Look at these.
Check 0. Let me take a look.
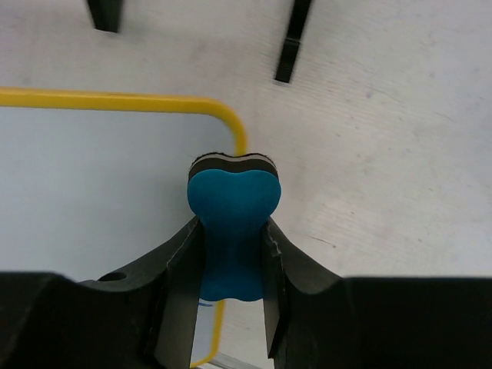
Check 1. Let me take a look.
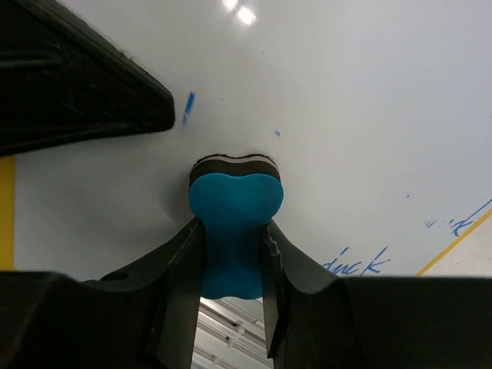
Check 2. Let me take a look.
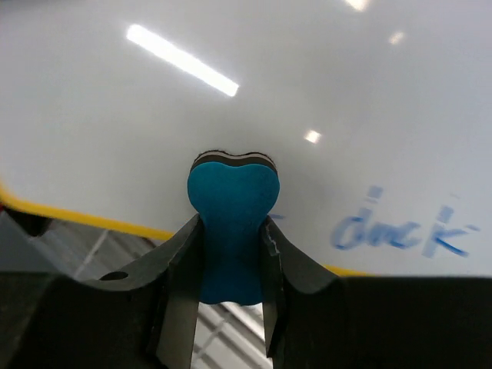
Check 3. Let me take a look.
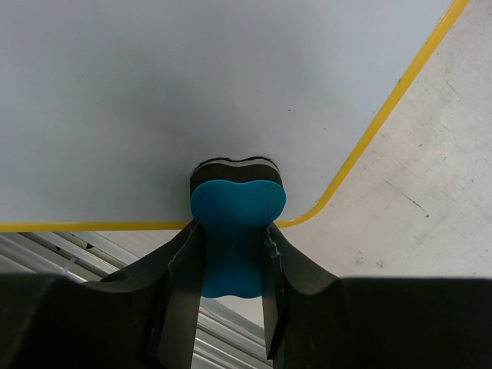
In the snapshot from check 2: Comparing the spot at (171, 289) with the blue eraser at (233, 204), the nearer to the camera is the spot at (171, 289).
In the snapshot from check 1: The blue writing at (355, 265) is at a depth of 16.7 centimeters.
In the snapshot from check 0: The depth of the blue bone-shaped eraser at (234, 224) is 12.7 centimeters.
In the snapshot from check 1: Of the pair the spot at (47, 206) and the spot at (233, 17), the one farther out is the spot at (47, 206).
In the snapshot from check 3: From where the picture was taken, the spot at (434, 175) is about 19.4 centimeters away.
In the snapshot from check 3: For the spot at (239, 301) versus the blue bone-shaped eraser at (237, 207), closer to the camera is the blue bone-shaped eraser at (237, 207).
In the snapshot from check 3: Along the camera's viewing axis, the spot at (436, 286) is 3.4 centimeters out.
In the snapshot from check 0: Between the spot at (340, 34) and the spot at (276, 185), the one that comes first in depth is the spot at (276, 185).
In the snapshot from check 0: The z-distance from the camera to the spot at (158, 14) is 24.3 centimeters.
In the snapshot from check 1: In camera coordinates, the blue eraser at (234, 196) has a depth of 12.3 centimeters.
